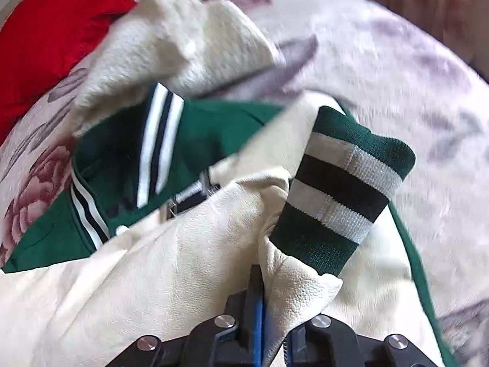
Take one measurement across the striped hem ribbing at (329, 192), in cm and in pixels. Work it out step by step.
Real span ~ 3.6 cm
Opposite edges: (295, 176), (378, 215)
Apparent span = sqrt((378 - 295)**2 + (215 - 176)**2) = 92 px
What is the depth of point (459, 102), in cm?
25.5
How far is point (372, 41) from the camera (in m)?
0.327
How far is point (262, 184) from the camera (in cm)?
13.7
